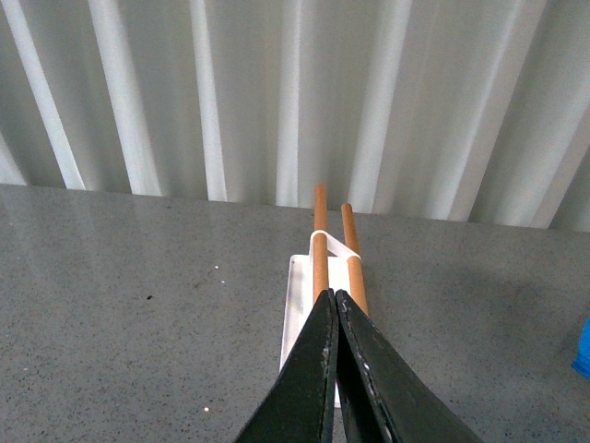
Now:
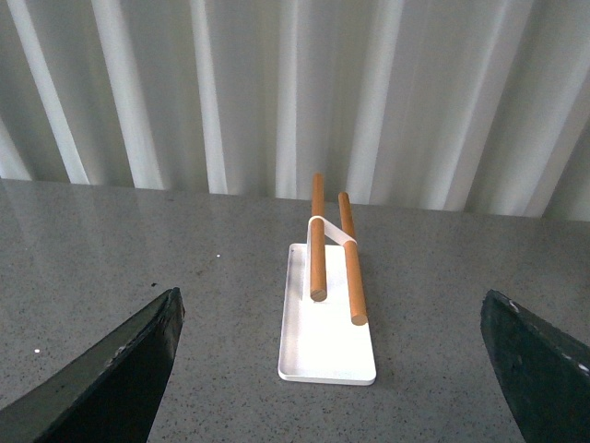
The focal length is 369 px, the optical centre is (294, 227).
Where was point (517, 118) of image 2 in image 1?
[525, 127]
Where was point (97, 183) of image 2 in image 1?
[93, 188]
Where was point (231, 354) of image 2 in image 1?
[229, 374]
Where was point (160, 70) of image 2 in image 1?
[159, 74]
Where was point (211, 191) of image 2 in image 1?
[210, 198]
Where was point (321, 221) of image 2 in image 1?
[324, 235]
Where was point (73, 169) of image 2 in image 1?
[69, 174]
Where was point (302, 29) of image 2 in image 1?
[305, 33]
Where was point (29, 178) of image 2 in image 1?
[23, 183]
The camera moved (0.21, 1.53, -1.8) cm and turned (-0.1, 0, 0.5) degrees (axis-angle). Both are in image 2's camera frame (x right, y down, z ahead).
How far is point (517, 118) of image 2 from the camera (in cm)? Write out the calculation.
In image 1: (525, 127)
Lens distortion: small
With the camera's turn undone = (525, 127) rotated by (0.1, 0, -0.5) degrees = (524, 124)
Disparity in x = 524 - 517 = 7 px, too small to triangulate
Depth by eye: about 65.5 cm
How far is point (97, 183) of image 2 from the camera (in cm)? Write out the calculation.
In image 1: (93, 188)
Lens distortion: small
With the camera's turn undone = (93, 188) rotated by (0.1, 0, -0.5) degrees = (93, 189)
Disparity in y = 189 - 183 = 6 px, too small to triangulate
Depth by eye: about 78.3 cm
